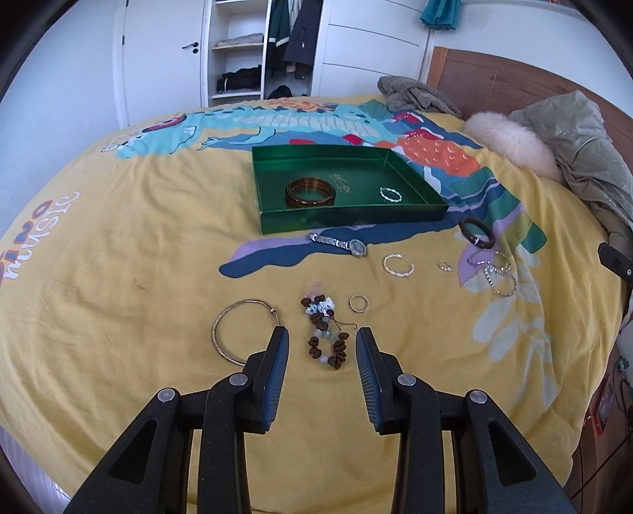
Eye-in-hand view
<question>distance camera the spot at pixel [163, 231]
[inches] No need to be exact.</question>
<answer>11 inches.</answer>
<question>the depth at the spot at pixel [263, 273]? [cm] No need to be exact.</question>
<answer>26 centimetres.</answer>
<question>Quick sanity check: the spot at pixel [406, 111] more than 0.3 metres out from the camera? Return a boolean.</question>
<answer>True</answer>
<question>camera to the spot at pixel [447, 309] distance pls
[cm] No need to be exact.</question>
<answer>25 centimetres.</answer>
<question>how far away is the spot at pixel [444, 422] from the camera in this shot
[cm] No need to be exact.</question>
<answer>6 centimetres.</answer>
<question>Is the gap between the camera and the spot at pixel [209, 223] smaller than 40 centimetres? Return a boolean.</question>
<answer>True</answer>
